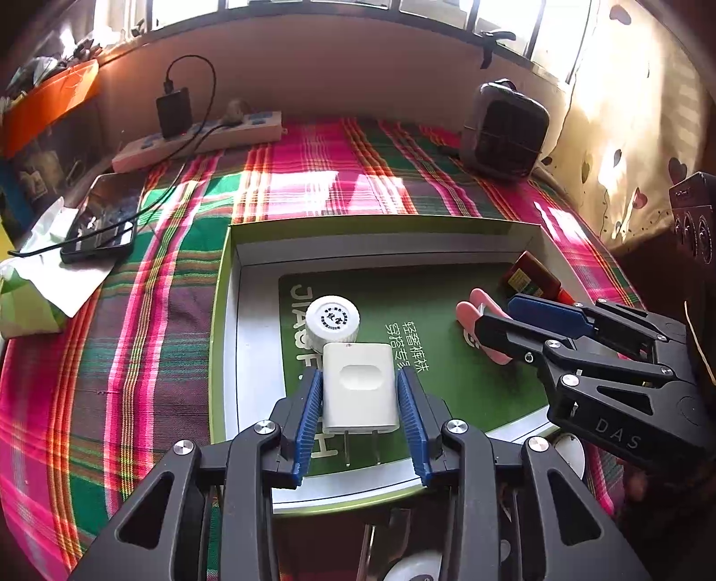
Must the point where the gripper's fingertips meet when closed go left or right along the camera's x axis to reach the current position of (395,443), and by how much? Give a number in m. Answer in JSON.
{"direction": "right", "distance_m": 0.019}

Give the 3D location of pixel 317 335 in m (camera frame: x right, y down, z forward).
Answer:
(-0.019, 0.015, 0.129)

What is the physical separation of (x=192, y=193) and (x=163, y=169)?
106 mm

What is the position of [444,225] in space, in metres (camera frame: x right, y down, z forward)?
(0.061, -0.054, 0.180)

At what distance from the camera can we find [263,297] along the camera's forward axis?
0.16m

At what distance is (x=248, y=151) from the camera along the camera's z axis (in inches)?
11.05

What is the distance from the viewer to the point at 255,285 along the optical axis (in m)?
0.16

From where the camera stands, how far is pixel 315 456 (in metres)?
0.11

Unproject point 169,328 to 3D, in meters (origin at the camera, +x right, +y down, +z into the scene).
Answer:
(-0.115, 0.015, 0.140)

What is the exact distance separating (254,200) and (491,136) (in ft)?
0.97

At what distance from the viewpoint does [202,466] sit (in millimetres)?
60

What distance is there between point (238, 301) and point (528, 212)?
336mm

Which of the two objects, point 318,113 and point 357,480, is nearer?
point 357,480

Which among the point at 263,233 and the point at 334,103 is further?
the point at 334,103

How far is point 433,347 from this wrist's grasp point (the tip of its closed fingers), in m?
0.05

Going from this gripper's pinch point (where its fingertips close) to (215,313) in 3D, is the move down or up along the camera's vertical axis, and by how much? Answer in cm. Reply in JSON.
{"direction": "up", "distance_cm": 3.0}

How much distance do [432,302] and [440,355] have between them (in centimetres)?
3.8

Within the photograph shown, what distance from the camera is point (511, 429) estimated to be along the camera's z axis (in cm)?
12.8

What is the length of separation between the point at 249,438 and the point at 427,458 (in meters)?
0.05

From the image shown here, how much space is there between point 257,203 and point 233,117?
204 mm

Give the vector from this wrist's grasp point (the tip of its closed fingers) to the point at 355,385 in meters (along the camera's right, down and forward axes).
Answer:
(-0.001, -0.001, -0.020)

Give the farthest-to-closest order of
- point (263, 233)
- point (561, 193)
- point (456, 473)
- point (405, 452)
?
point (561, 193) > point (263, 233) > point (405, 452) > point (456, 473)

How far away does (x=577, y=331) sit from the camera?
0.13m

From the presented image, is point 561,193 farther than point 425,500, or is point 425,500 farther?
point 561,193

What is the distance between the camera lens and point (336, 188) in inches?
9.47

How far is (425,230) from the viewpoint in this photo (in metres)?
0.18

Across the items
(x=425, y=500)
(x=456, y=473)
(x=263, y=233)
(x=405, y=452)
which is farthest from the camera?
(x=263, y=233)
